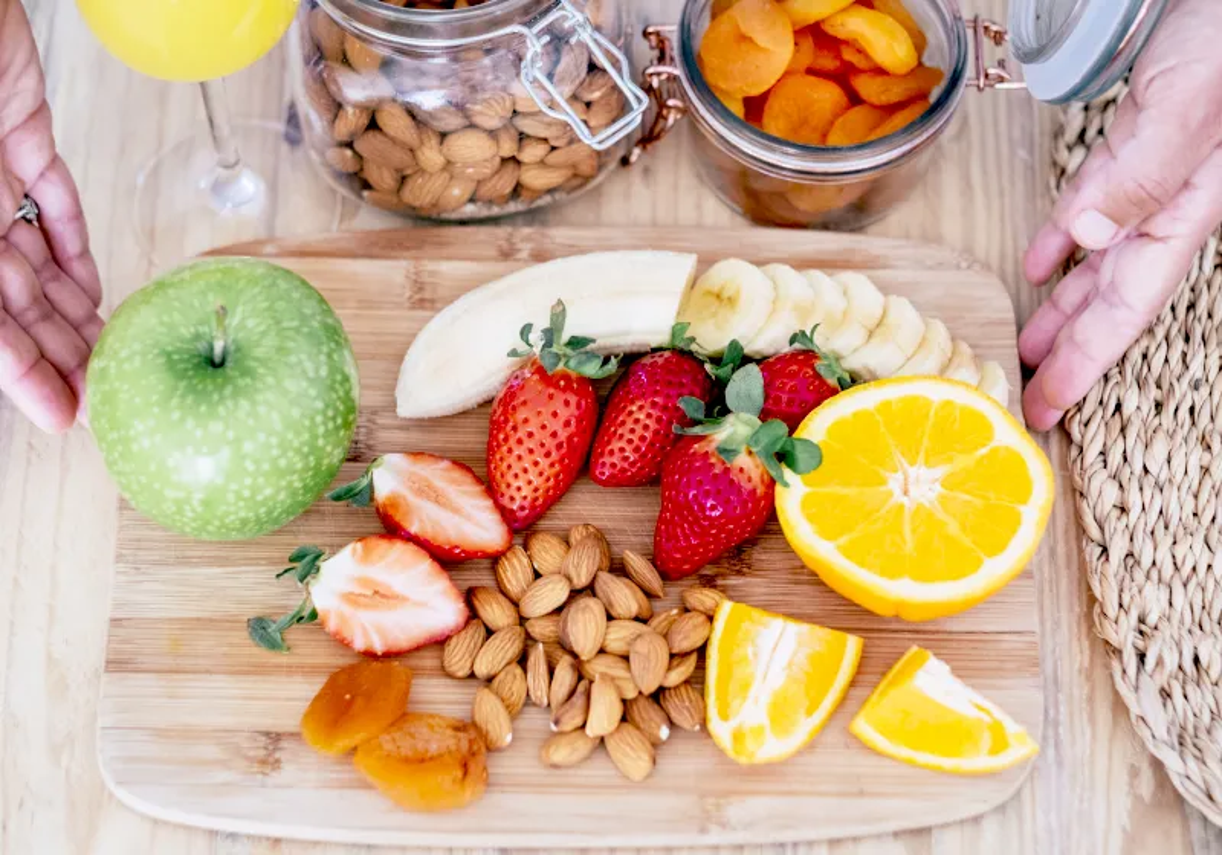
Prompt: i need the depth for the dried apricot at (426, 762)
I need it in millimeters. Leave out the unit.
Response: 572

Prompt: Check which of the green apple at (225, 399) and the point at (132, 237) is farther from the camera.
Response: point at (132, 237)

Prompt: Please tell me the depth of the strawberry with green leaves at (543, 420) as seen from the camera. I need it in millimeters. Leave out the unit.
Response: 597

